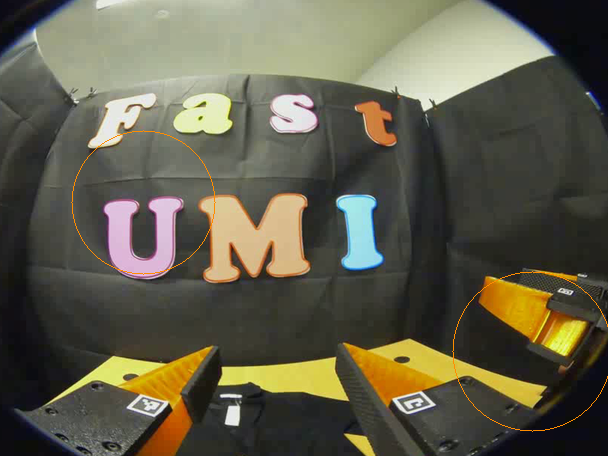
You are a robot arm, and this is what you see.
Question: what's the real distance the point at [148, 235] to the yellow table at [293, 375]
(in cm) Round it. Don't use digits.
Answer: sixty-six centimetres

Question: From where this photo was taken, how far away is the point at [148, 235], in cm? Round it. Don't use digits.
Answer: sixty-three centimetres

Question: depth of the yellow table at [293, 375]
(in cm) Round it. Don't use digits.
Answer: fifty-eight centimetres

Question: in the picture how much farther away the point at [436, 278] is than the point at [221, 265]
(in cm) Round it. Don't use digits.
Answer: thirteen centimetres

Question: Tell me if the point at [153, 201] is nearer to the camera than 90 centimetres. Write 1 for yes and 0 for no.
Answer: 1

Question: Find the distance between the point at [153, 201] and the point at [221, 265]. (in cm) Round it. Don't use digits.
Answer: thirty-two centimetres

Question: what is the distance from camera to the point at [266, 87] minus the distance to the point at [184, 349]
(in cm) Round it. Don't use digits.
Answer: twenty-two centimetres

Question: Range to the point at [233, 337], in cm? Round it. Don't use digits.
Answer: sixty-three centimetres

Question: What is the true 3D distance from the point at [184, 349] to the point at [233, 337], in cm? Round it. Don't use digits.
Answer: seventeen centimetres

